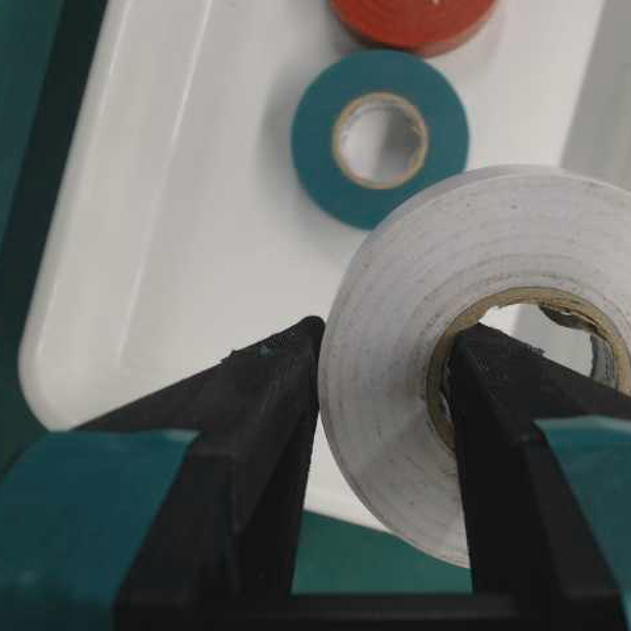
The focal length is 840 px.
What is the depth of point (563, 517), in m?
0.08
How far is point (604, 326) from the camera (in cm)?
14.2
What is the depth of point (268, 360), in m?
0.13
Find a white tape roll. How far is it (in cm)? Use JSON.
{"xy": [497, 230], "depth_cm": 13.9}
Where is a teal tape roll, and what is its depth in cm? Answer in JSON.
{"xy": [372, 79], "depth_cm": 33.3}
